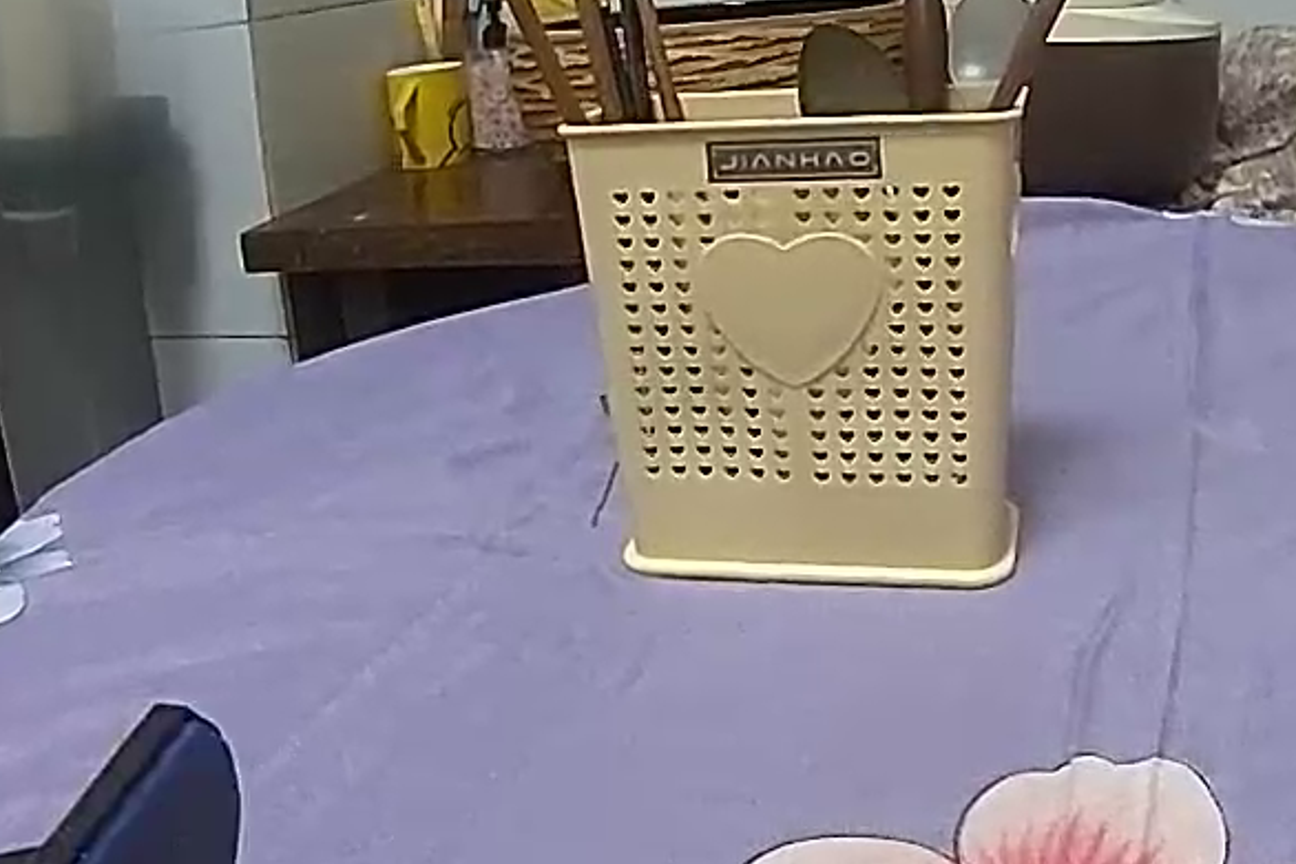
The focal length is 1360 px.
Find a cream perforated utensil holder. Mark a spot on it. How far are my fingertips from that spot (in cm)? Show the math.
Where the fingertips would meet: pixel (797, 697), depth: about 12.9 cm
Cream perforated utensil holder: pixel (799, 279), depth: about 40.7 cm
Forward = object depth - fingertip depth = 40.7 - 12.9 = 27.8 cm
Right of the fingertips: about 0.3 cm
Down from the fingertips: about -4.9 cm
Distance = sqrt(forward^2 + right^2 + down^2) = sqrt(27.8^2 + 0.3^2 + (-4.9)^2) = 28.2 cm
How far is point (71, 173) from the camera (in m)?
0.98
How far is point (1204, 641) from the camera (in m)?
0.38
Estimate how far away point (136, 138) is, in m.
1.05
